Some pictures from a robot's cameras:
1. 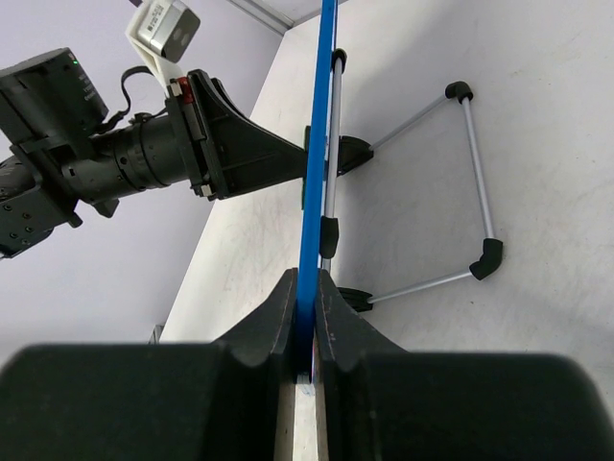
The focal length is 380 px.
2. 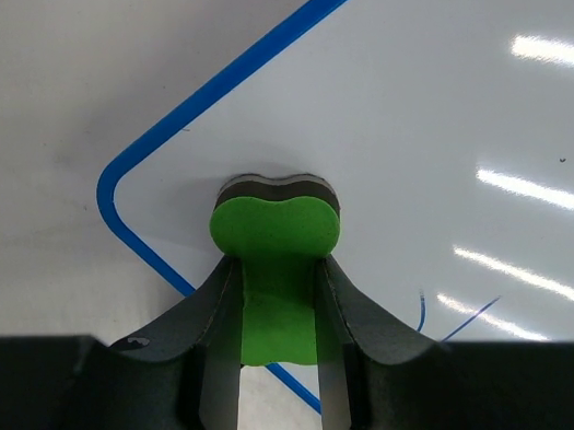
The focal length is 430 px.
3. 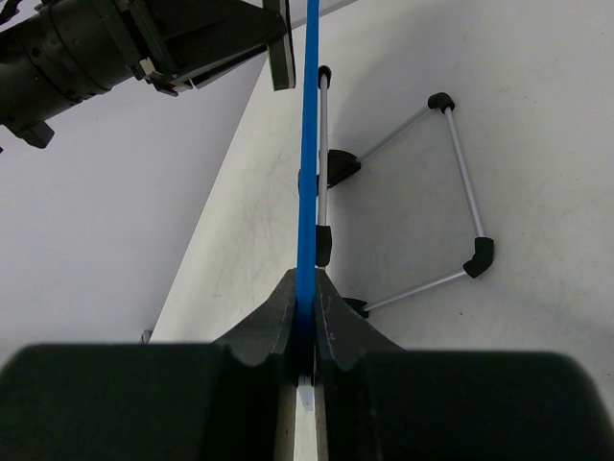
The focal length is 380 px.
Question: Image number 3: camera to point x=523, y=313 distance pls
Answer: 0.20m

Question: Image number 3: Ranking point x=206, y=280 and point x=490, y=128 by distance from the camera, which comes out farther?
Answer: Point x=206, y=280

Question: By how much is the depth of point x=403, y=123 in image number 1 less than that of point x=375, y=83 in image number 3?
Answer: 0.06m

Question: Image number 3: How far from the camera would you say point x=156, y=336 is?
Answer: 0.79m

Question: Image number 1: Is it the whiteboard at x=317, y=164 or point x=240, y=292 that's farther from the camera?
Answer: Point x=240, y=292

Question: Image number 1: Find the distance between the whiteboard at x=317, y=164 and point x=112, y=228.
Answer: 0.75m

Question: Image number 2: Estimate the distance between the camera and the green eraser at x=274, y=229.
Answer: 0.13m

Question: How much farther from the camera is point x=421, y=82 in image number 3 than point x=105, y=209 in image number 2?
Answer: 0.19m

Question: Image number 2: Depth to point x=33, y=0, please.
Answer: 0.15m

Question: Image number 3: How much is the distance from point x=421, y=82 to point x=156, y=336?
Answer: 0.72m

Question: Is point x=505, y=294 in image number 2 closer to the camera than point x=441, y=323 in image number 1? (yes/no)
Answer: Yes

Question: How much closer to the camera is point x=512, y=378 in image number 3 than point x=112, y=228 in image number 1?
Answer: 0.73m

